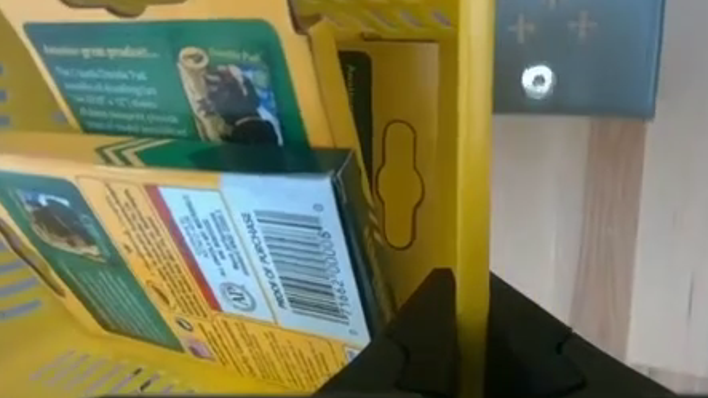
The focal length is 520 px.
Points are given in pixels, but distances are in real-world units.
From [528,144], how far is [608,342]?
12.6 cm

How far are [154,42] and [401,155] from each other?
0.202 feet

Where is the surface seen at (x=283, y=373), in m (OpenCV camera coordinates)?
(-0.018, 0.045, 0.136)

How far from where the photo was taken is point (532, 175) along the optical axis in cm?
29.0

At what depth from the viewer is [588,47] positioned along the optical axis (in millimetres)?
125

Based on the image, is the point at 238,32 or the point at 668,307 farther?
the point at 668,307

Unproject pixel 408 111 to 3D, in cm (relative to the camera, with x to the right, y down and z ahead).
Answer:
(1.4, -2.2, 13.0)

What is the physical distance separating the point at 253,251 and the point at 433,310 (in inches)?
1.90

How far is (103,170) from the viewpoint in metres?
0.118

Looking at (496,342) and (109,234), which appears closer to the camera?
(496,342)

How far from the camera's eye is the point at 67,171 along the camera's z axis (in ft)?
0.407

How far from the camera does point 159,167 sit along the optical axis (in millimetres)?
112

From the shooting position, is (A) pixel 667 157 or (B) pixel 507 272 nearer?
(A) pixel 667 157

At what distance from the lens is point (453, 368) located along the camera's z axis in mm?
66

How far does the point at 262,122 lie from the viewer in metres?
0.110

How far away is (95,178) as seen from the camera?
12.1cm

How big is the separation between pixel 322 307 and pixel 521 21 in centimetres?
8.8

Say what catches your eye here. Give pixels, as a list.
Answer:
- yellow basket (221, 386)
